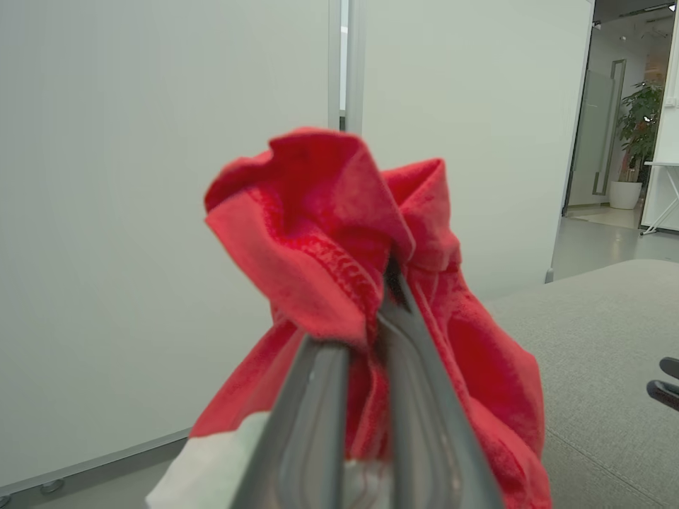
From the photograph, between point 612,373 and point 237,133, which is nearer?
point 612,373

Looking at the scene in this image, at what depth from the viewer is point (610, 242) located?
3069mm

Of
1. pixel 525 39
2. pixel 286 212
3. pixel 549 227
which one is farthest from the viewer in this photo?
pixel 549 227

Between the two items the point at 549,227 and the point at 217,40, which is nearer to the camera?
the point at 217,40

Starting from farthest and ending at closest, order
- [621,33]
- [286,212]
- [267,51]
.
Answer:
[621,33] > [267,51] > [286,212]

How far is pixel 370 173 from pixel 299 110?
0.69 meters

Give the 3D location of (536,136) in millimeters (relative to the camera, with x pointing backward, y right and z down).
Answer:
(-1117, 664, -397)

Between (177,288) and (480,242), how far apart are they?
0.89m

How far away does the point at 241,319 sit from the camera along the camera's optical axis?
76.1 cm

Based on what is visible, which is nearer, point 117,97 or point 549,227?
point 117,97

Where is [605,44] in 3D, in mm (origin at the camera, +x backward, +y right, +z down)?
(-3740, 3126, -2481)

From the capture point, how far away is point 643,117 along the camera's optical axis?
379.3 cm

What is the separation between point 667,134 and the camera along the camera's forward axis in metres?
3.15

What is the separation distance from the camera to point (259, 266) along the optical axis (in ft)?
0.24

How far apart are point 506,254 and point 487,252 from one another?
0.11 m

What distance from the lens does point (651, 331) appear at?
0.57 metres

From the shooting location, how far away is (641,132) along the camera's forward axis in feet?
12.57

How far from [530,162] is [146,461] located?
1.36 meters

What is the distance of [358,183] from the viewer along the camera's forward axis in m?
0.09

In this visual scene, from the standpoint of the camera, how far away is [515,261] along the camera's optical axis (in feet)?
4.04

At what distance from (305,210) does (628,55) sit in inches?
225.25

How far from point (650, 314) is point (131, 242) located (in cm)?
98.0

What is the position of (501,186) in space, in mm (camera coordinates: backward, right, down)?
(-1091, 525, -219)
